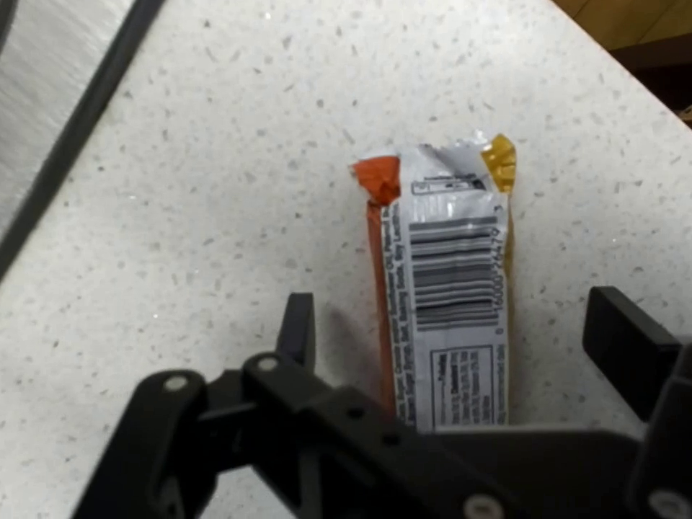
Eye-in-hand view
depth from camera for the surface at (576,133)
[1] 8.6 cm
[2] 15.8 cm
2
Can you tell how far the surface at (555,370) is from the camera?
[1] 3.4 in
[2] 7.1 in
2
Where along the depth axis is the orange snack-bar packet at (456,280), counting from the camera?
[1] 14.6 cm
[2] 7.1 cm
1
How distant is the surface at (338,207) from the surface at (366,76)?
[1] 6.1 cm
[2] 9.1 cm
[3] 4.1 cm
3
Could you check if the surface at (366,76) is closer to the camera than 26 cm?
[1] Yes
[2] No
1
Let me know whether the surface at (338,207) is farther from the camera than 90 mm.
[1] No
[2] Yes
2
